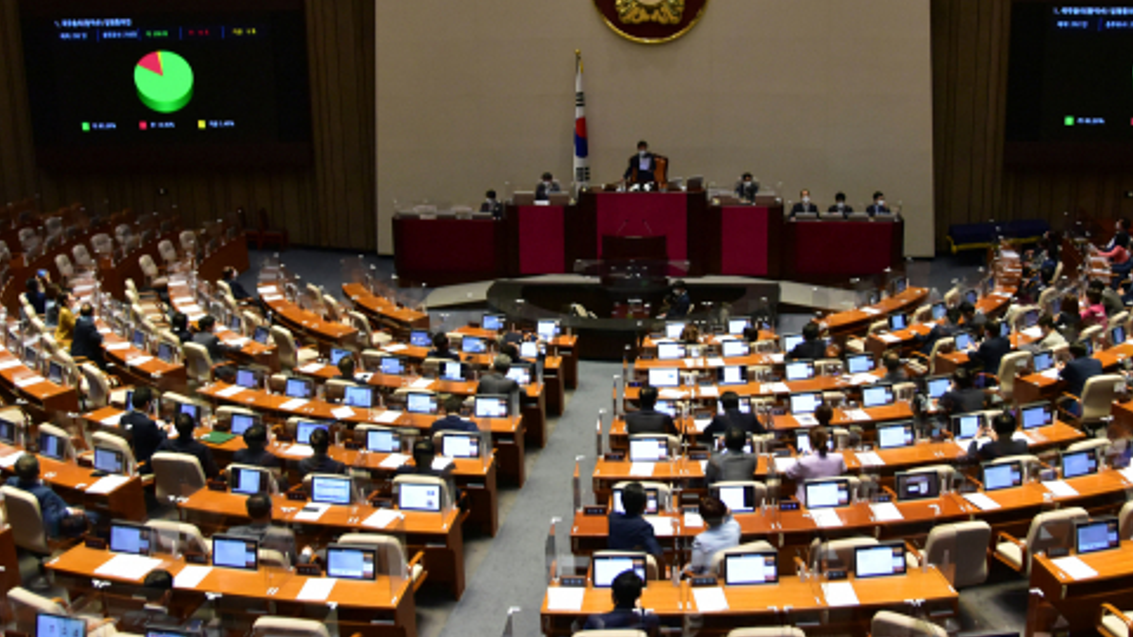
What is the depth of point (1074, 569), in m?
7.439
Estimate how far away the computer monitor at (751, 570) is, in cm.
718.0
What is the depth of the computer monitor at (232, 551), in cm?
752.3
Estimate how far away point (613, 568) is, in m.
7.168
